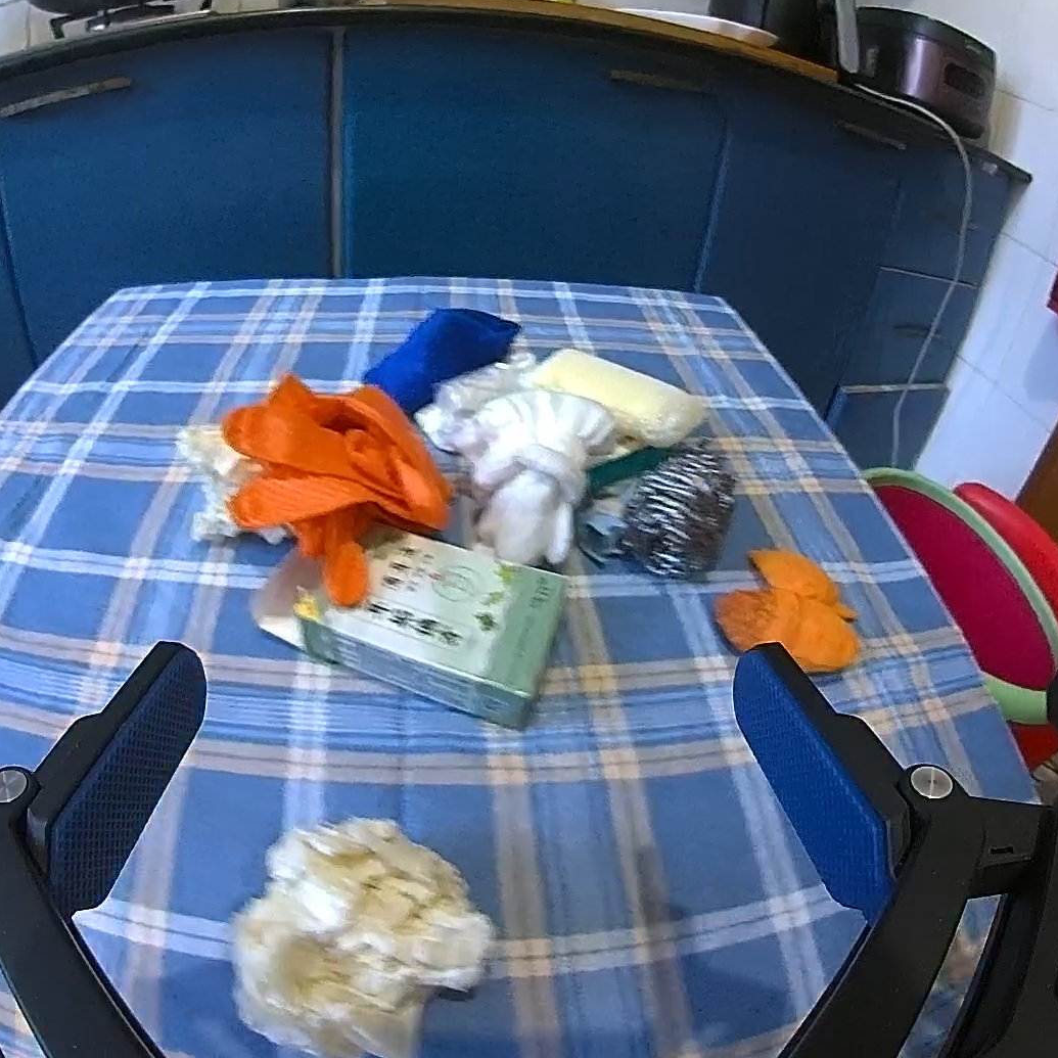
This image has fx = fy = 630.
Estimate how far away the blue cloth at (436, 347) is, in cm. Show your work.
Real size ≈ 3.6 cm
Endpoints: (420, 322), (455, 378)
Size in pixels = sqrt((455 - 420)^2 + (378 - 322)^2) = 66 px
Depth = focal length * real size / size in pixels = 630 * 3.6 / 66 = 34.4 cm
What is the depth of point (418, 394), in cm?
33.4
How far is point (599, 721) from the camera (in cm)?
21.1
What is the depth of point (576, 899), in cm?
15.9
